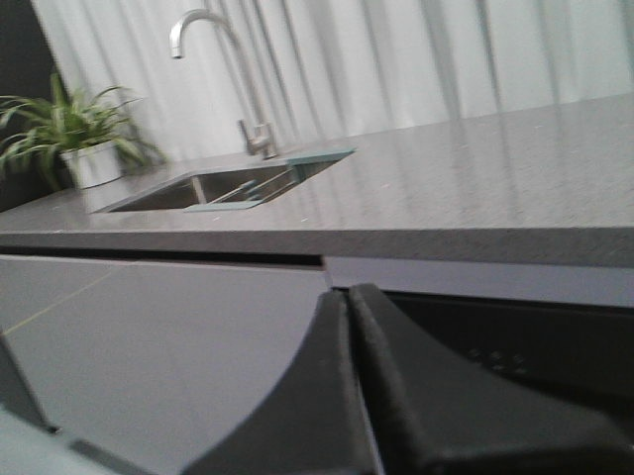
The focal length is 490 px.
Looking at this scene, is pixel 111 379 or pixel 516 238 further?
pixel 111 379

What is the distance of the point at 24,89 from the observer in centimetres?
164.9

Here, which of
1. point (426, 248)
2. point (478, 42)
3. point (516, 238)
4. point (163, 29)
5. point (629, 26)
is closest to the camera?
point (516, 238)

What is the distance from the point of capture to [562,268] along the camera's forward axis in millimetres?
467

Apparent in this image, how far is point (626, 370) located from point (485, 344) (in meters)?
0.135

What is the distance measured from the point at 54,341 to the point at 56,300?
0.593 feet

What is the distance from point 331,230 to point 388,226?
7.8 cm

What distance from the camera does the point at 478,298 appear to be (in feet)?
1.793

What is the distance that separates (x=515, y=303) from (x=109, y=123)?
1.483 meters

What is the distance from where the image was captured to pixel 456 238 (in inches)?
20.44

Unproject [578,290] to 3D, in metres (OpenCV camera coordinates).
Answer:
(0.259, 0.072, 0.468)

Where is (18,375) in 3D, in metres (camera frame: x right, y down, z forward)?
(-0.937, 0.524, 1.597)

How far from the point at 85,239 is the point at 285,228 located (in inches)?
19.73

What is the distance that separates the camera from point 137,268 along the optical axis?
887 millimetres

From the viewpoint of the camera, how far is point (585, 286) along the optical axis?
0.462 m

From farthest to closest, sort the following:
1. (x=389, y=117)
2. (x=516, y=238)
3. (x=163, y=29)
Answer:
1. (x=163, y=29)
2. (x=389, y=117)
3. (x=516, y=238)

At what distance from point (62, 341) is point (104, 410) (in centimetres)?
20.5

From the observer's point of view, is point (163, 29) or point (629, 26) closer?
point (629, 26)

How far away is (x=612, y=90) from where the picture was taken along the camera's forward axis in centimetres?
95.1

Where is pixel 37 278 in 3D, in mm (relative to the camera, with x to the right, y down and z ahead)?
(-639, 151, 1168)

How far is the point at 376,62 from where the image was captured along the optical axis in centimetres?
119.1

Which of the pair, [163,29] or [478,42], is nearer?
[478,42]

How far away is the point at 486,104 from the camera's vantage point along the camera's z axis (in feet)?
3.578
